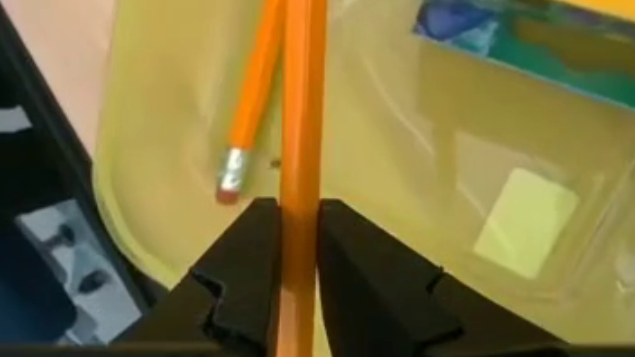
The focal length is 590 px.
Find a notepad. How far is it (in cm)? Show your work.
Location: (534, 206)
Edges: (505, 266), (548, 180)
Size in pixels = sqrt((548 - 505)^2 + (266 - 180)^2) = 96 px
Actual size ≈ 2.3 cm
Depth = focal length * actual size / size in pixels = 590 * 2.3 / 96 = 14.1 cm
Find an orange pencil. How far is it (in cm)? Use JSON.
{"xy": [258, 69], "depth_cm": 15.6}
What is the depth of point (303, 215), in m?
0.096
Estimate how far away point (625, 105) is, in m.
0.115
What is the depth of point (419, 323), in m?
0.063
